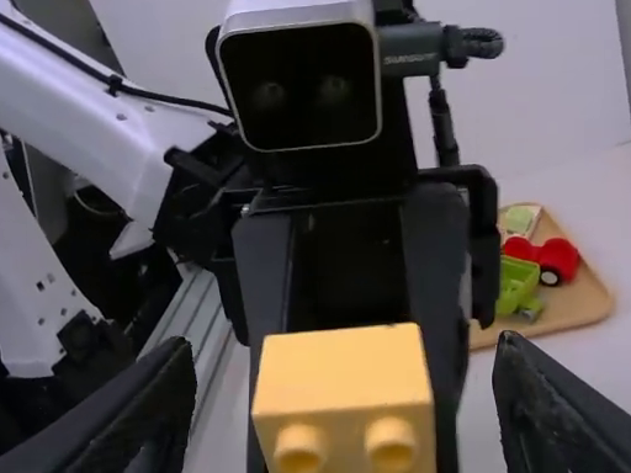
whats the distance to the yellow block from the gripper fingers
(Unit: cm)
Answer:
about 1.3 cm
